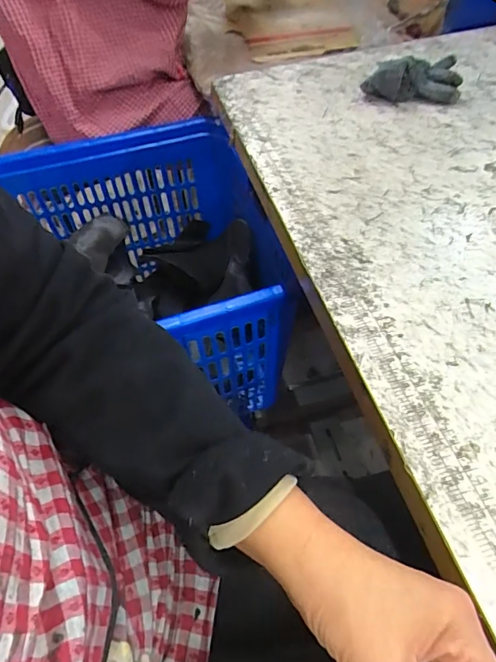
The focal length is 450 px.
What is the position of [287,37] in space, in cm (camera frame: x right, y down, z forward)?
(8.7, -64.2, 98.6)

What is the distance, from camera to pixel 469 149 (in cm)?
55.8

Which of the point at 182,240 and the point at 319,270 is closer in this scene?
the point at 319,270

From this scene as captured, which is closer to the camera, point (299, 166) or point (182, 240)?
point (299, 166)

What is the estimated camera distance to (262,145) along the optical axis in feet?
1.92

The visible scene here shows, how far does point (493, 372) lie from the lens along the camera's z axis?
0.35 meters

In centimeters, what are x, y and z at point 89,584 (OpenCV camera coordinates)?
(-8.2, 13.1, 23.3)

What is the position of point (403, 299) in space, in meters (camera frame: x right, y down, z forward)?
(0.142, -0.028, 0.409)

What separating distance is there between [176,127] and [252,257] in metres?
0.30

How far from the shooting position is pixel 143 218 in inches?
39.23

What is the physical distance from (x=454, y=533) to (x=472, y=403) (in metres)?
0.10

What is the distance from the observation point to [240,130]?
602 mm

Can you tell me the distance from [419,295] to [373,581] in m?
0.26

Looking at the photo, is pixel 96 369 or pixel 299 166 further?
pixel 299 166

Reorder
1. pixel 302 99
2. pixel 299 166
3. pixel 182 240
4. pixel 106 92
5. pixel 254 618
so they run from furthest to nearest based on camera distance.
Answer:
pixel 182 240
pixel 106 92
pixel 302 99
pixel 299 166
pixel 254 618

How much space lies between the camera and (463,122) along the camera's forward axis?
1.944 feet

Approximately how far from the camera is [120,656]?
10.29 inches

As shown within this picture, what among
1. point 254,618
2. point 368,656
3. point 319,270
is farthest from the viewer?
point 319,270

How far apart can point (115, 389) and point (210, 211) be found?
82.7cm

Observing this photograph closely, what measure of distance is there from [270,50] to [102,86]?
1.182ft

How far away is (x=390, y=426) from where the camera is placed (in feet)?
1.09

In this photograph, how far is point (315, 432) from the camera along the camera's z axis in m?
1.13

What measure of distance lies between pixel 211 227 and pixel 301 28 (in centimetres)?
49.0
